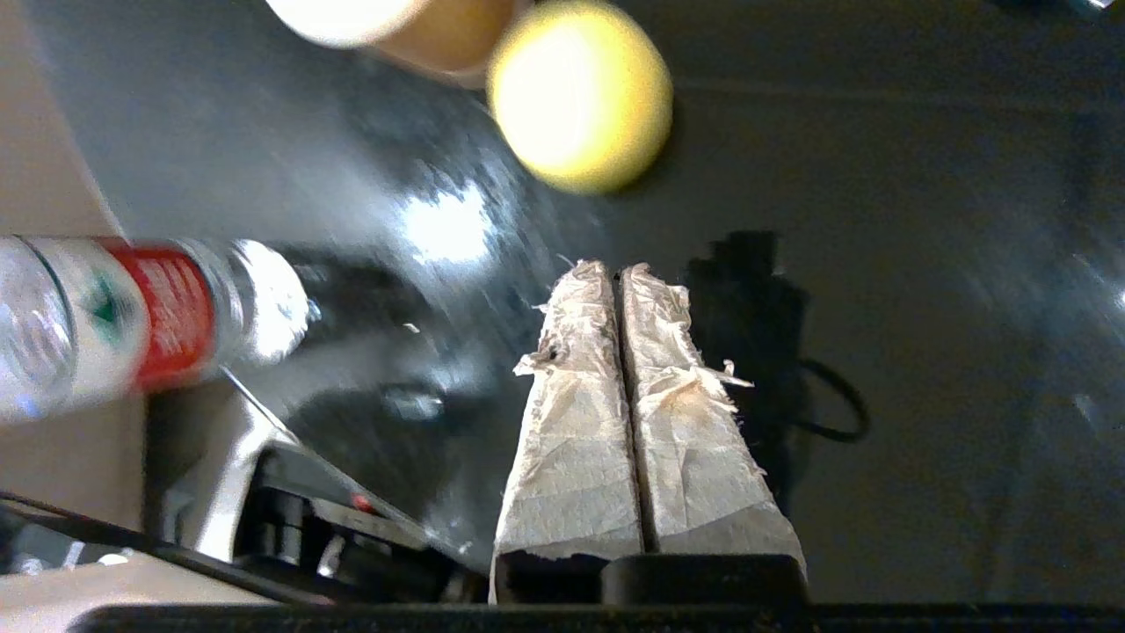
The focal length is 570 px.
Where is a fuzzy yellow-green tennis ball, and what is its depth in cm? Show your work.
Position in the image: (580, 80)
Opposite edges: (516, 155), (645, 36)
Size in the image = sqrt((645 - 516)^2 + (155 - 36)^2) = 176 px
True size ≈ 6.5 cm
Distance from the camera = focal length * true size / size in the image = 570 * 6.5 / 176 = 21.1 cm
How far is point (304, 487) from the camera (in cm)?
61.4
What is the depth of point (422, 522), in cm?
30.1
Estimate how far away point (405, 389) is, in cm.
30.1
